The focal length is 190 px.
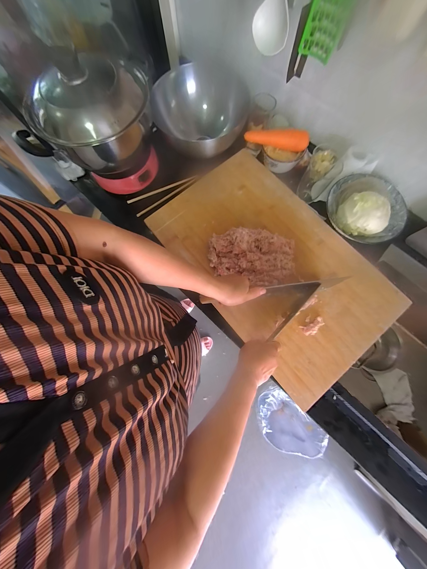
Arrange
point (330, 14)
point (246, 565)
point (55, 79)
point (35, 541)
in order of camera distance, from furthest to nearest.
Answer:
1. point (246, 565)
2. point (55, 79)
3. point (330, 14)
4. point (35, 541)

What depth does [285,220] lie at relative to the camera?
1.750ft

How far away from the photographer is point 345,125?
50.5cm

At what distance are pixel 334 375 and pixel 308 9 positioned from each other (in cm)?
71.7

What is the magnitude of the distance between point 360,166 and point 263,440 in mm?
1427

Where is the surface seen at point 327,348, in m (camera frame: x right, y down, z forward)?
(0.280, 0.157, 0.458)

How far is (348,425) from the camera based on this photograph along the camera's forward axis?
1.425 ft

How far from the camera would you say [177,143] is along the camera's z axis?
501 millimetres

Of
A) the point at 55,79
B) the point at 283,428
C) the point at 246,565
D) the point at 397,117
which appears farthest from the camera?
the point at 246,565

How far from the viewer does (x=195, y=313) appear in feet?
3.887

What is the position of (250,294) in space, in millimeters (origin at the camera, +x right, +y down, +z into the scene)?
(74, 19, 373)

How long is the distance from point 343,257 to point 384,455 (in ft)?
1.543

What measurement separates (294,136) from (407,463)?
2.734 ft

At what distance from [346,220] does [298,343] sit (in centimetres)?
33.5

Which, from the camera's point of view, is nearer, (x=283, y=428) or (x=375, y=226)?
(x=375, y=226)

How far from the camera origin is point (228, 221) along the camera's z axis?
538mm

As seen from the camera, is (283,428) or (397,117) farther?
(283,428)

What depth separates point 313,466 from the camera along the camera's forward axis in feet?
3.396

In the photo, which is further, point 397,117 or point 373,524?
point 373,524

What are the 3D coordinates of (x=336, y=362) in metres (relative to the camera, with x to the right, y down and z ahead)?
(0.295, 0.187, 0.450)

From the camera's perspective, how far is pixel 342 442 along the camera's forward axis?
0.433 meters

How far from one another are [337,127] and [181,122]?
0.435 metres

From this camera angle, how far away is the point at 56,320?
0.146 m
